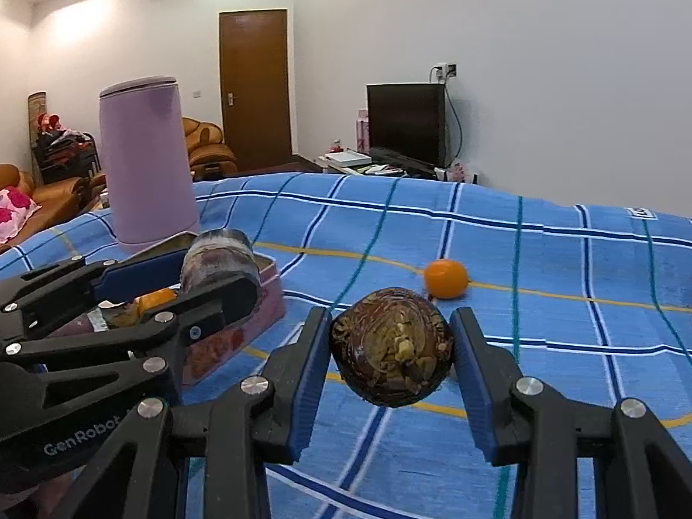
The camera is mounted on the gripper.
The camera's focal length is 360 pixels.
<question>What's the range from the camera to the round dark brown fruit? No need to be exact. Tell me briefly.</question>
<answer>4 inches from the camera.</answer>
